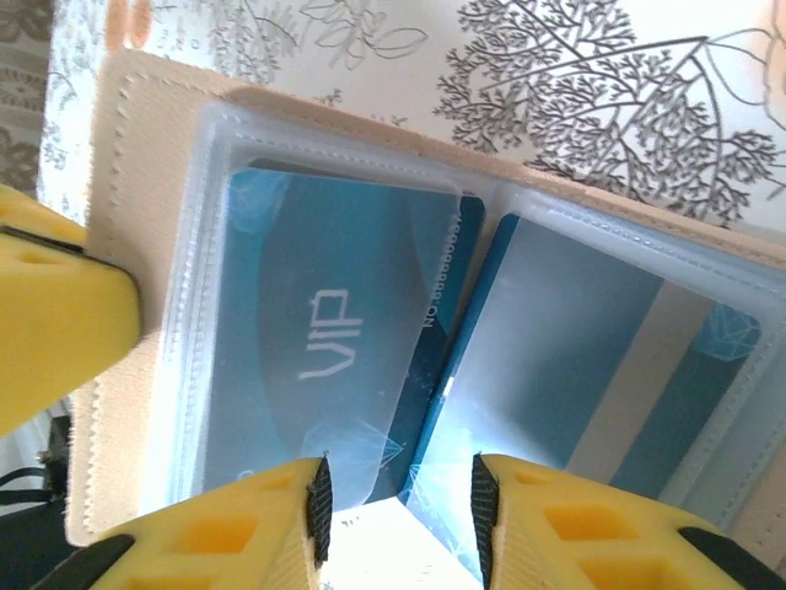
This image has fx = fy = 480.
- forward TCP travel left to the card holder seen at <181, 128>: 1.2 cm
- left-right and up-down from the tool axis to the card holder seen at <181, 128>: left: 3.6 cm, then up: 6.3 cm
- the blue credit card seen at <334, 267> relative offset (hand frame): left: 1.3 cm, then up: 3.7 cm, then forward: 1.7 cm
